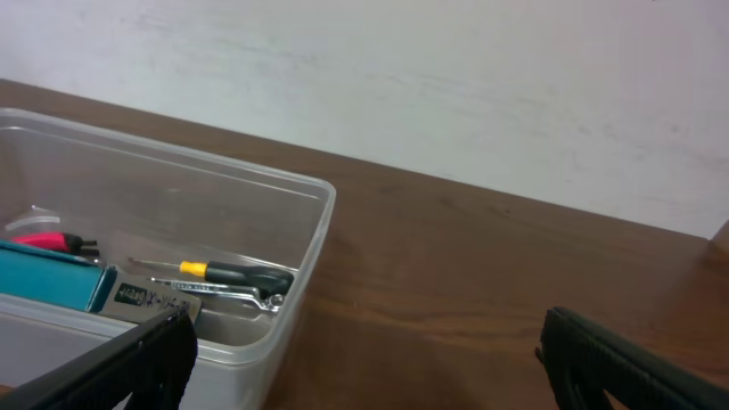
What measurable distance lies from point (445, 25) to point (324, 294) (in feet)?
1.316

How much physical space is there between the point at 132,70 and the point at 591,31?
0.691 metres

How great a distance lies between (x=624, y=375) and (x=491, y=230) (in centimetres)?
45.6

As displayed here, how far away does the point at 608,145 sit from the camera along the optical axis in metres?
0.564

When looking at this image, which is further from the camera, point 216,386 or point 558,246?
point 558,246

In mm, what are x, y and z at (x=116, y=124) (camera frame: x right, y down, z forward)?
(-377, -121, 565)

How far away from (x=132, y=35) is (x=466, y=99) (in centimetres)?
52.4

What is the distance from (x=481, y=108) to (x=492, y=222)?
0.574ft

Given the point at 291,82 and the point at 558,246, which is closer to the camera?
the point at 558,246

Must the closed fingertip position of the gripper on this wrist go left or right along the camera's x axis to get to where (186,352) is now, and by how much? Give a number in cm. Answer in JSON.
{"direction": "left", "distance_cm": 4.3}

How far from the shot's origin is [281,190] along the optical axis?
1.061 ft

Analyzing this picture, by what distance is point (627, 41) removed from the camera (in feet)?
1.627

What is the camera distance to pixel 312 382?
268 mm

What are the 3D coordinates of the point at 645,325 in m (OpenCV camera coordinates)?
(0.304, 0.130, 0.391)

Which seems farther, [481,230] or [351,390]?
[481,230]

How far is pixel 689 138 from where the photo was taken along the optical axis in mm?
546

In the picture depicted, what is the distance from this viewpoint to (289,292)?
0.211 metres

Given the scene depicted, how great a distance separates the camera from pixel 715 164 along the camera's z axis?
55.9 cm

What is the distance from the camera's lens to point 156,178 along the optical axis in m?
0.334

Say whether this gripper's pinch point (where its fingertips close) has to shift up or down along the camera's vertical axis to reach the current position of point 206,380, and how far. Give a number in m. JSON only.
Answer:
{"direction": "down", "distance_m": 0.052}

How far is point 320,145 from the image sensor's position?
621 mm

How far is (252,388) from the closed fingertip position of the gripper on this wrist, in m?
0.136

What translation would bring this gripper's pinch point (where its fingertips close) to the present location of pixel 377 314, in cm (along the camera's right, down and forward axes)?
(1.5, 6.6, 24.0)

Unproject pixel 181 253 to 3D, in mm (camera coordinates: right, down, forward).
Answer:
(-172, 48, 354)

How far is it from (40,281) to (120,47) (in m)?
0.554

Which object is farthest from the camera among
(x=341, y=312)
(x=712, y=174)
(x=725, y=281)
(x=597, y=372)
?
(x=712, y=174)

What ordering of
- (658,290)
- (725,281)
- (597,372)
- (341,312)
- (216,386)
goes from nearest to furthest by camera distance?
(597,372), (216,386), (341,312), (658,290), (725,281)
